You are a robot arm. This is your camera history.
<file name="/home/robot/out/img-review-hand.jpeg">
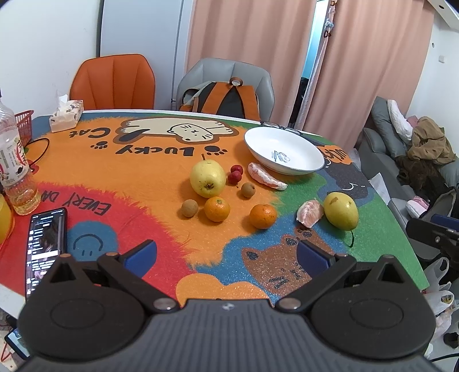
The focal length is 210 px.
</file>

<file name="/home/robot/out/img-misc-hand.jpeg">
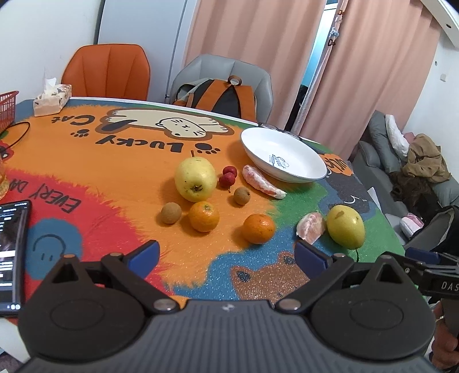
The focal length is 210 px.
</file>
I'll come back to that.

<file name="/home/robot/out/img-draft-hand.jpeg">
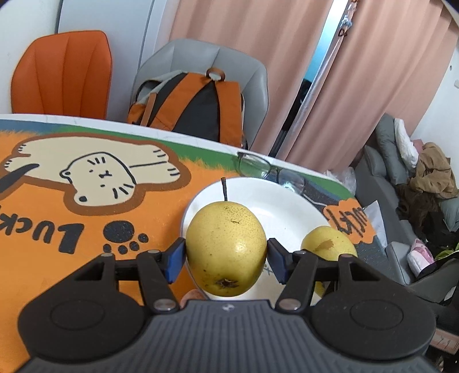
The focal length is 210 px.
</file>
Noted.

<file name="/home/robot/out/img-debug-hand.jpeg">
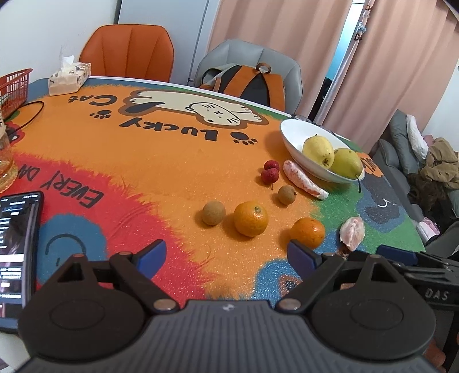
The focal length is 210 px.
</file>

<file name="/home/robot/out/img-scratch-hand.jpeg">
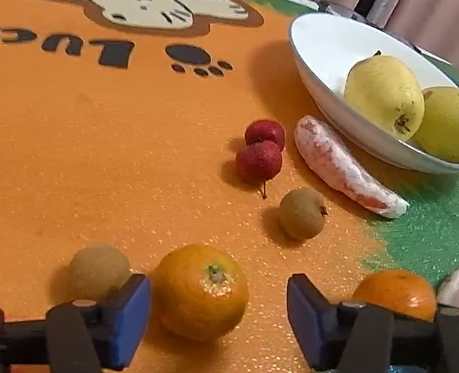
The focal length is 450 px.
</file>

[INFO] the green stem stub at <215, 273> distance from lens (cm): 16.9
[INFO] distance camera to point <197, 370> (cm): 17.5
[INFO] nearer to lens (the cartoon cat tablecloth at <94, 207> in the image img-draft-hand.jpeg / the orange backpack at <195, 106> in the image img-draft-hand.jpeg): cartoon cat tablecloth
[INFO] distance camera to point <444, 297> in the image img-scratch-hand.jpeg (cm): 23.5
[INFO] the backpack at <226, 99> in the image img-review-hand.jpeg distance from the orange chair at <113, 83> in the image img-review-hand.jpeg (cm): 65.5
